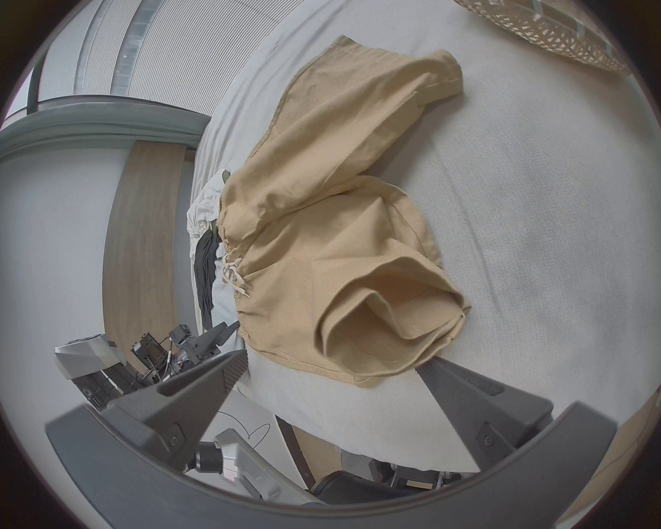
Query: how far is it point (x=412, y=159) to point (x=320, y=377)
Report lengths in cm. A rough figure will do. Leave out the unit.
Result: 27
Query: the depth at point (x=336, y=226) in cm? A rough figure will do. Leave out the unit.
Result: 18
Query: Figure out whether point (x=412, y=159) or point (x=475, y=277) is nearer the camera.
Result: point (x=475, y=277)
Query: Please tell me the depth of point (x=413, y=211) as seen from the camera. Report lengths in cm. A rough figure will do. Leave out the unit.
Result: 13
